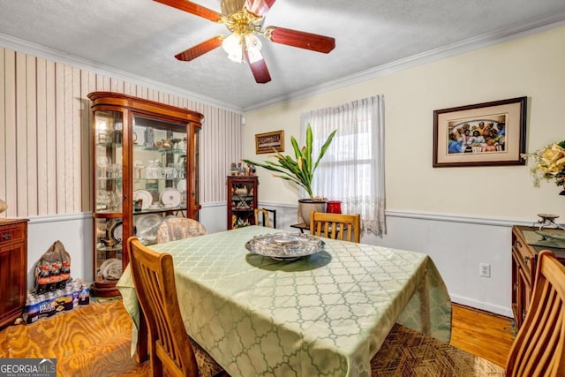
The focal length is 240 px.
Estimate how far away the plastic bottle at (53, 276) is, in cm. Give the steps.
Edges: (55, 261), (54, 289)
Physical size: about 25.8 cm
Apparent size = sqrt((55 - 54)^2 + (289 - 261)^2) = 28 px
Distance from the camera = focal length * physical size / apparent size = 240 * 25.8 / 28 = 221.1 cm
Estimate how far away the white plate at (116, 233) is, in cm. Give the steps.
Edges: (118, 220), (118, 243)
Physical size: about 24.1 cm
Apparent size = 243 - 220 = 23 px
Distance from the camera = focal length * physical size / apparent size = 240 * 24.1 / 23 = 251.5 cm
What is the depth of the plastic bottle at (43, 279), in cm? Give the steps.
Edges: (41, 265), (42, 293)
Physical size: about 25.4 cm
Apparent size = sqrt((42 - 41)^2 + (293 - 265)^2) = 28 px
Distance from the camera = focal length * physical size / apparent size = 240 * 25.4 / 28 = 217.7 cm
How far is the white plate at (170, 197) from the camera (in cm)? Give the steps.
Edges: (160, 197), (182, 197)
Physical size: about 27.0 cm
Apparent size = 182 - 160 = 22 px
Distance from the camera = focal length * physical size / apparent size = 240 * 27.0 / 22 = 294.5 cm
